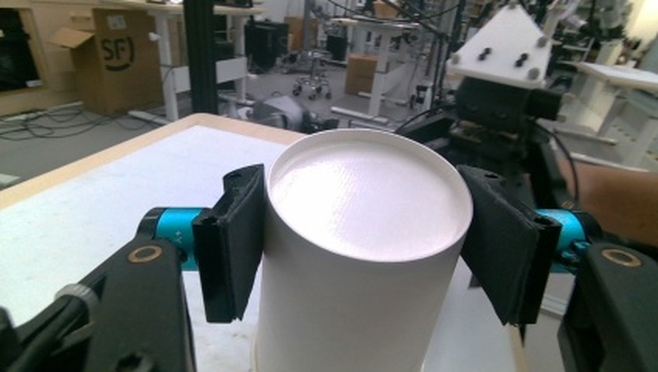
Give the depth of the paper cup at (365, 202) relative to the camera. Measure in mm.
The paper cup at (365, 202) sits about 93mm away.

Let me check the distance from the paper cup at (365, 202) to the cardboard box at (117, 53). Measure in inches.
Looks like 102.3in.

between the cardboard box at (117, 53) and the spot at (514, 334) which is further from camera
I think the cardboard box at (117, 53).

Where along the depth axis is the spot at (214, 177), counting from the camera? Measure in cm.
45.5cm.

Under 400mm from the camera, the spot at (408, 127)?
Yep.

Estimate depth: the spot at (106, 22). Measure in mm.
Roughly 2023mm from the viewpoint.

